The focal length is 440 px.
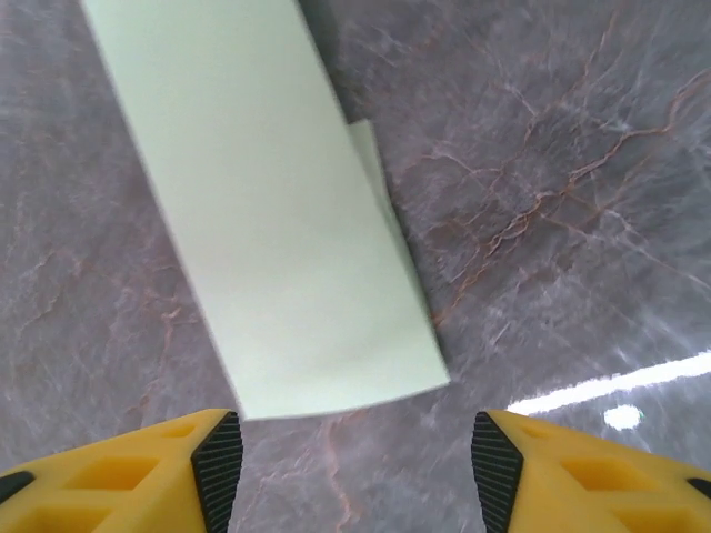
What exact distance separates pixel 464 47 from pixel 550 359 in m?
0.097

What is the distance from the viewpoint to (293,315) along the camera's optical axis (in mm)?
175

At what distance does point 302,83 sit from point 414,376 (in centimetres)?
11.0

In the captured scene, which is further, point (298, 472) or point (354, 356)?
point (298, 472)

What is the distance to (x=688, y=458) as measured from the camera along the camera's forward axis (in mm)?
126

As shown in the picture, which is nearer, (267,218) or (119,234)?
(267,218)

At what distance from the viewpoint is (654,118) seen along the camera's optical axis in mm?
110

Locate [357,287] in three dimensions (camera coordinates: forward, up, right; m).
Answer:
(0.159, -0.007, 0.003)

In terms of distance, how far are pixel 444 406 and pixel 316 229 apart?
0.079 metres

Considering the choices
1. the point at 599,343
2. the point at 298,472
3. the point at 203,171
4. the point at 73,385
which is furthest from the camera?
the point at 73,385

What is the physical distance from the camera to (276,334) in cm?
18.1

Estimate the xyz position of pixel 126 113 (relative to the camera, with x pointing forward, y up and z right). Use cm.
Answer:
(18.5, 6.6, -9.6)

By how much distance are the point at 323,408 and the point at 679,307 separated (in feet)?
0.420

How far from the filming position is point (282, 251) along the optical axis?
0.169 m

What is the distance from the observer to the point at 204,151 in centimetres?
17.3

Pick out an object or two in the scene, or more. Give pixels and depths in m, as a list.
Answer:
- desk (556, 167): 0.122 m

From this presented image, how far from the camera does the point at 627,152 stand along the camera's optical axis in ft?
0.374

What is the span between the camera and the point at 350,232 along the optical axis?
0.509ft
